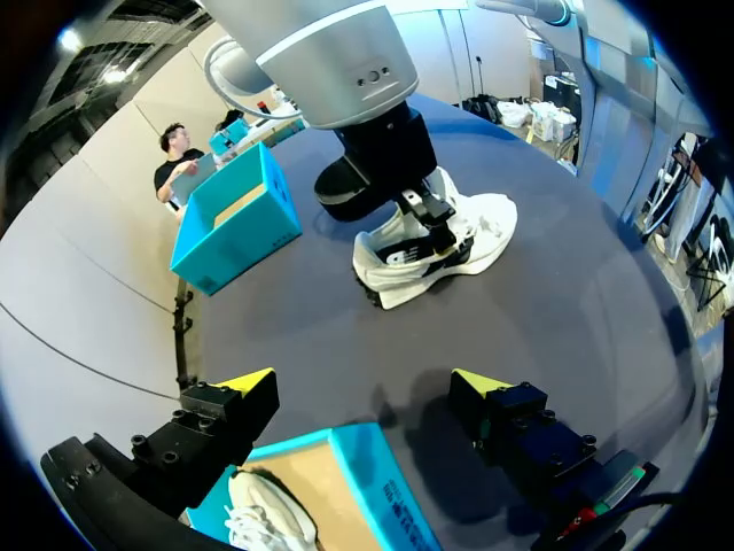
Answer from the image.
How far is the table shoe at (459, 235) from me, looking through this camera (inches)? about 12.4 in
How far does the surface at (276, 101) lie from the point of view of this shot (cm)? about 148.1 cm
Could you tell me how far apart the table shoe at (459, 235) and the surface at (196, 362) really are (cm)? about 195.7 cm
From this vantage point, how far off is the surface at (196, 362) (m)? about 1.470 m
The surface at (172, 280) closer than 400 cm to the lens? yes
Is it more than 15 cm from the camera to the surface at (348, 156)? yes
